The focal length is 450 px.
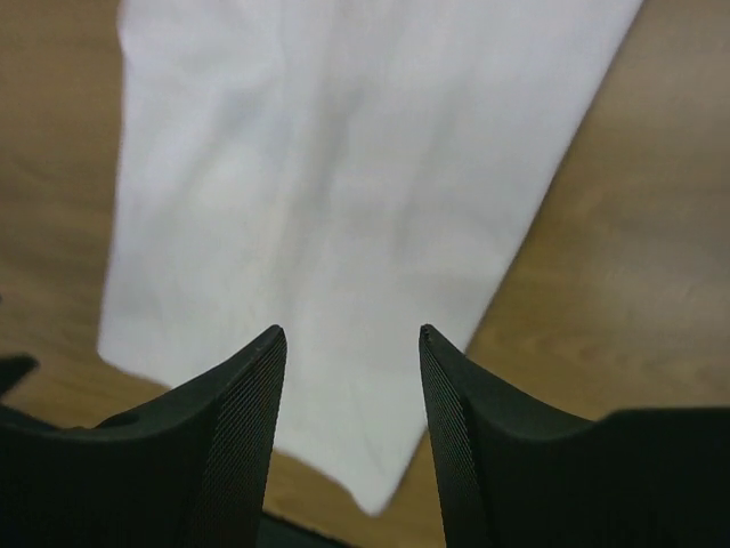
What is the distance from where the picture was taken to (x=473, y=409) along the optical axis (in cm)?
8.0

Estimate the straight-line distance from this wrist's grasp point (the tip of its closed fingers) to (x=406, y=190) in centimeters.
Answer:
9.1

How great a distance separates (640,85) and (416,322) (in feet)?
0.461

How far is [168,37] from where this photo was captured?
0.229 metres

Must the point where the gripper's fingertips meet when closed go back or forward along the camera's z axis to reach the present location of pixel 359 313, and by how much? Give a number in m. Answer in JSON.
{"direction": "forward", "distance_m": 0.097}

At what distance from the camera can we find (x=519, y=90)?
0.181m

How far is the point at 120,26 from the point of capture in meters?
0.239

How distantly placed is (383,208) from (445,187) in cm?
3.2

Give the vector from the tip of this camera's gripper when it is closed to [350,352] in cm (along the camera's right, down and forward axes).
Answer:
(-0.4, 2.4, 10.8)

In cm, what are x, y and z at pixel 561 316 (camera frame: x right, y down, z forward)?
(8.9, 1.9, 20.5)

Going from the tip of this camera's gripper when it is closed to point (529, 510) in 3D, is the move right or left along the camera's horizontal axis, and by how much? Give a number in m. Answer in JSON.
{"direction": "right", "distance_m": 0.027}

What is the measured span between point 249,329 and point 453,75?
18.6 centimetres

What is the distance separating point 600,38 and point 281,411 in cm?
26.3

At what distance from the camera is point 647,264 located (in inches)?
7.28

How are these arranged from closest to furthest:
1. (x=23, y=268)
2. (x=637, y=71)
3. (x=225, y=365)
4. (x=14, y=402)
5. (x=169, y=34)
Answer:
(x=225, y=365), (x=637, y=71), (x=169, y=34), (x=23, y=268), (x=14, y=402)

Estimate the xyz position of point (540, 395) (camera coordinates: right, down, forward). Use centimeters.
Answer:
(8.6, 6.0, 22.3)

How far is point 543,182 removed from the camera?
7.45 inches

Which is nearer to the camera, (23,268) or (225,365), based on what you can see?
(225,365)

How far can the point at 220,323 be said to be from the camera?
0.287 m

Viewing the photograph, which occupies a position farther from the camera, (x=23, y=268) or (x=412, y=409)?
(x=23, y=268)

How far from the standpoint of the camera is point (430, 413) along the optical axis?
123mm

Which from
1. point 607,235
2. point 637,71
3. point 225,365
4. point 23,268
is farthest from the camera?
point 23,268

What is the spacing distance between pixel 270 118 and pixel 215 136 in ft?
0.123

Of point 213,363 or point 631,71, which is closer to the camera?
point 631,71

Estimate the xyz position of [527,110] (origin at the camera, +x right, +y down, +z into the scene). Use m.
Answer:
(0.065, -0.068, 0.182)

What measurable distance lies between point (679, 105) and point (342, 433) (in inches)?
9.40

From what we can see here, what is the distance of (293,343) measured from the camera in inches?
10.65
